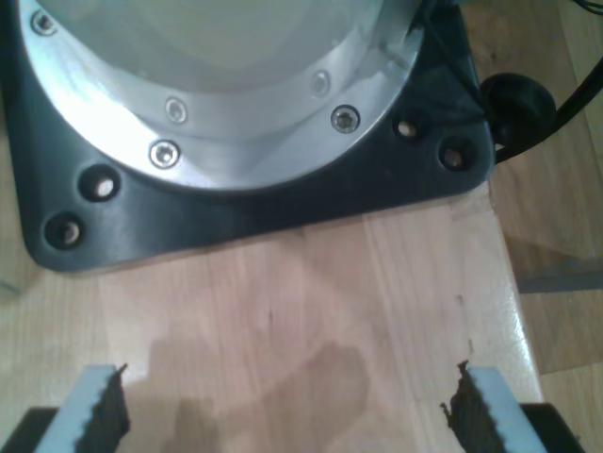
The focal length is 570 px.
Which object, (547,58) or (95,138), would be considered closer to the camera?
(95,138)

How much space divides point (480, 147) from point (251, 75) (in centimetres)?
8.2

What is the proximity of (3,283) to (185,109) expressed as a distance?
0.08 metres

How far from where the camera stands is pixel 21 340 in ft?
0.57

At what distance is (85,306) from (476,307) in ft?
0.40

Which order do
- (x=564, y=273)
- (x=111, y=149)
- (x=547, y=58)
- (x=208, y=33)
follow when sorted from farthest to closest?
(x=547, y=58) > (x=564, y=273) > (x=111, y=149) > (x=208, y=33)

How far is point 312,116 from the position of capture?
16.9 centimetres

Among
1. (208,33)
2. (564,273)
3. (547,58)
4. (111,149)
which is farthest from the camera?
(547,58)

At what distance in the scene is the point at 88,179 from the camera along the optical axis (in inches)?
7.03

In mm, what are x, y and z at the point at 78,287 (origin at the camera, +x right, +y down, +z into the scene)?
(-69, 17, 177)

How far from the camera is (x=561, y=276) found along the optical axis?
85.0 cm

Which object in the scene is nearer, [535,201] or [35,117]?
[35,117]

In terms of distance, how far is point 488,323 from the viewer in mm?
180

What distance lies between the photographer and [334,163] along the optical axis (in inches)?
6.88

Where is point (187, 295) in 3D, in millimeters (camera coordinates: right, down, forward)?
(-36, 20, 178)

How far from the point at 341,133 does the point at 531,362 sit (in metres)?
0.09

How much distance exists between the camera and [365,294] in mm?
179

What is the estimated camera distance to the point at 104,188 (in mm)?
181

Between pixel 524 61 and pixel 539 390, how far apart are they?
84.5 centimetres

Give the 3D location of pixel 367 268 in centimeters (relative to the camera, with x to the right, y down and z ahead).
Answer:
(2.1, 1.2, 18.0)

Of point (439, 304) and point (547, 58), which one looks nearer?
point (439, 304)

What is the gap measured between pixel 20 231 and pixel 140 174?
0.04 meters

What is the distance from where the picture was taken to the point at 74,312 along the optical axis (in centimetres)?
17.6
